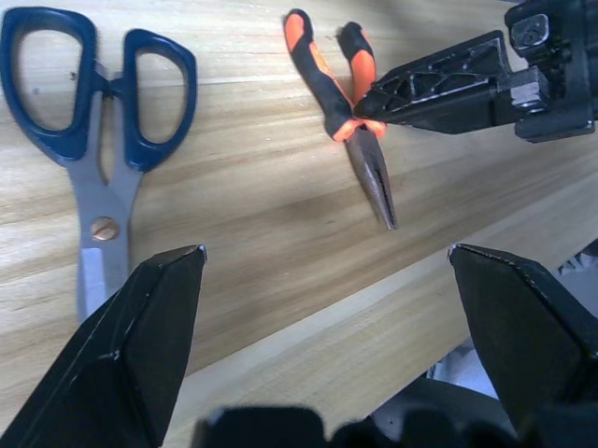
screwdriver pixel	no screwdriver in this image
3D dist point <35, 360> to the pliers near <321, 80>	198 mm
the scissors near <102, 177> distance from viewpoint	153 mm
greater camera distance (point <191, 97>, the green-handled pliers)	not found
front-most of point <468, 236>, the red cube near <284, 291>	can't see any red cube
